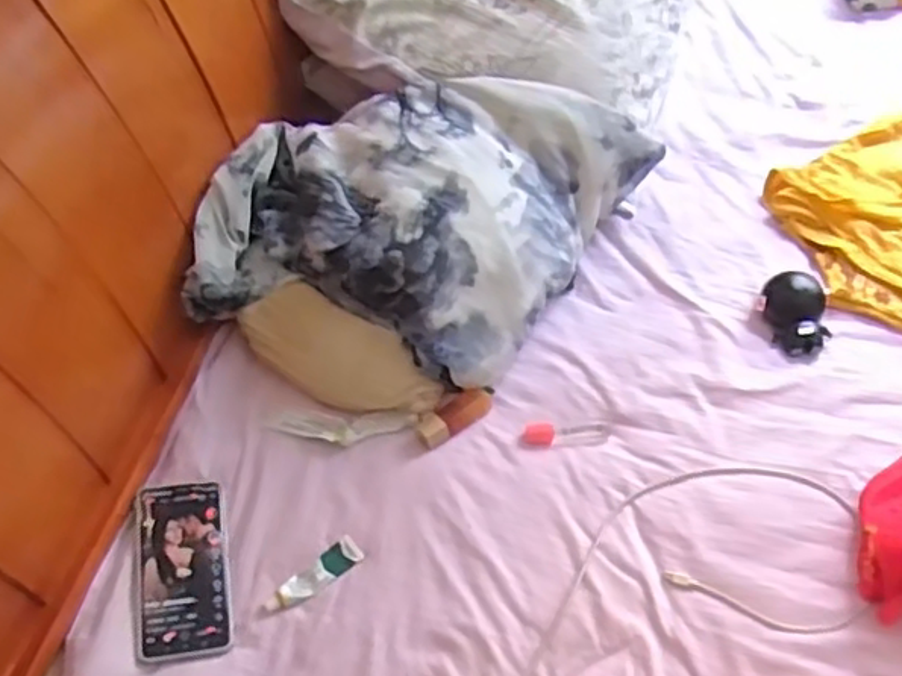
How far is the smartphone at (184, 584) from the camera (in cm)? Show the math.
Edges: (173, 484), (187, 660)
Real size parallel to the image plane ≈ 15.7 cm
Apparent size = √((187 - 173)² + (660 - 484)²) = 177 px
Focal length ≈ 870 px
Depth = focal length × real size / apparent size = 870 × 15.7 / 177 = 77.2 cm
